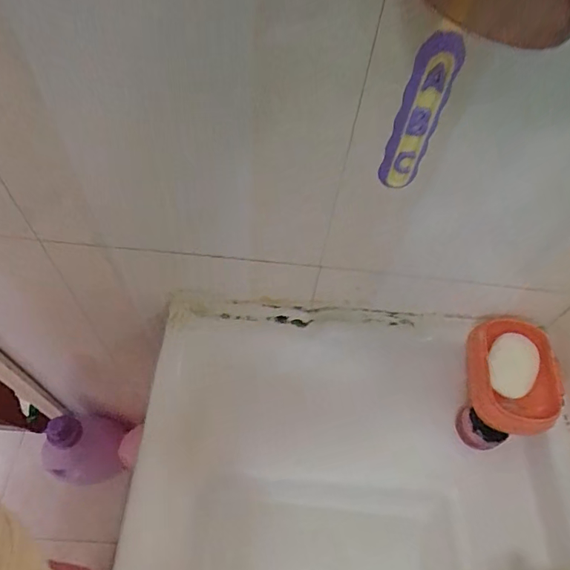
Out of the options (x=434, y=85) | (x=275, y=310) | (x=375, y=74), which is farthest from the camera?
(x=275, y=310)

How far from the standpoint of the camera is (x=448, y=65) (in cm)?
19.2

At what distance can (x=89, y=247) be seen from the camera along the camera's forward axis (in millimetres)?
493

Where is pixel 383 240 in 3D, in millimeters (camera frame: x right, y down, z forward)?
(99, -45, 454)

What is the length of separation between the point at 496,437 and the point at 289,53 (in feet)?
1.44

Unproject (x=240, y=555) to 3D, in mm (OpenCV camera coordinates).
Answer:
(-50, 304, 508)

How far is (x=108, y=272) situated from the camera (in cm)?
53.9

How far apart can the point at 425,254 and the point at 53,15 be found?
1.215 ft

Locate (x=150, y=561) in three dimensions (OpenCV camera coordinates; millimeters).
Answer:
(-142, 292, 478)

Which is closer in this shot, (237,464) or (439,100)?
(439,100)

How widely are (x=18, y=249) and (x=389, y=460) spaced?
1.589ft

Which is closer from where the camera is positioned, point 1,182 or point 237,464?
point 1,182

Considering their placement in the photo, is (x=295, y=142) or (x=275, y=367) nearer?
(x=295, y=142)

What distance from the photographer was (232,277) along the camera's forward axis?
519 mm

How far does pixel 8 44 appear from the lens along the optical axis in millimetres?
297

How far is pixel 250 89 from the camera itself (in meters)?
0.30

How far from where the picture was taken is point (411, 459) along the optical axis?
52.5cm

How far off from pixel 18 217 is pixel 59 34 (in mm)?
277

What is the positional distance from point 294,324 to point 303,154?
0.845 ft

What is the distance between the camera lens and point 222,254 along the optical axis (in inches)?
18.90

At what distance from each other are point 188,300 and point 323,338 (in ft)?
0.57

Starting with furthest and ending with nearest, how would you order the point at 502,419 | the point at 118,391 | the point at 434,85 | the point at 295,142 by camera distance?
the point at 118,391
the point at 502,419
the point at 295,142
the point at 434,85

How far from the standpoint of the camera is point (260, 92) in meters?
0.31
